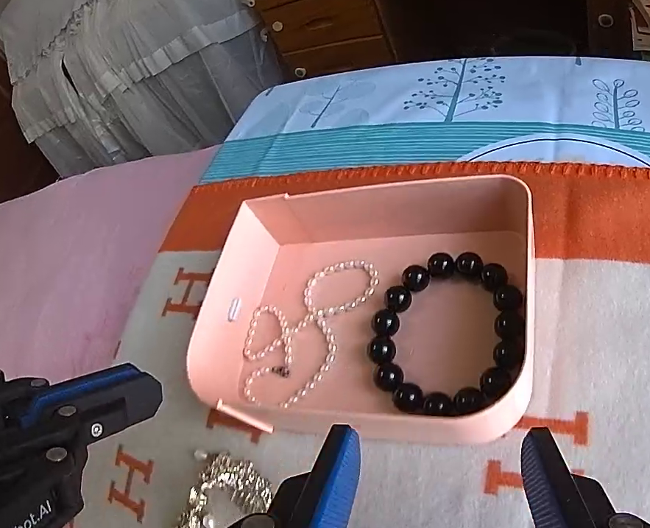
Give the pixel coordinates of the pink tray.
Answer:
(497, 425)

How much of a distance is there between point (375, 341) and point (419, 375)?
0.096ft

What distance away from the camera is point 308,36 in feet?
3.795

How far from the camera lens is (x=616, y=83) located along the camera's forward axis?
29.1cm

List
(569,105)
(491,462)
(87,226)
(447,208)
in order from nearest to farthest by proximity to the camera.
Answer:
(491,462) < (447,208) < (569,105) < (87,226)

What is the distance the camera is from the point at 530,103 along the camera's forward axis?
0.312 m

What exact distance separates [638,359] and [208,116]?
4.801ft

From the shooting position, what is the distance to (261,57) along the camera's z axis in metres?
1.308

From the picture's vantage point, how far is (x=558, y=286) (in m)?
0.217

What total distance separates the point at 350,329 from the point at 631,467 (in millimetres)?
168

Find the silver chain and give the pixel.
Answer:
[218, 498]

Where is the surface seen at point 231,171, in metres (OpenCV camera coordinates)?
(-0.092, -0.089, 0.425)

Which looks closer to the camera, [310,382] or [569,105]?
[310,382]

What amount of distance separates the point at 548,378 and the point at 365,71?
35.8 centimetres

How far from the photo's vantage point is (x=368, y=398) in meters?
0.229

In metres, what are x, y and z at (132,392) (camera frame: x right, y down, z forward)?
(-0.080, 0.047, 0.165)

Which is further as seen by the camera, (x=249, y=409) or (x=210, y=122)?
(x=210, y=122)

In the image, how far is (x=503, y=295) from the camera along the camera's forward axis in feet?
0.701

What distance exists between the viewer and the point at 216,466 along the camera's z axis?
24.3 cm
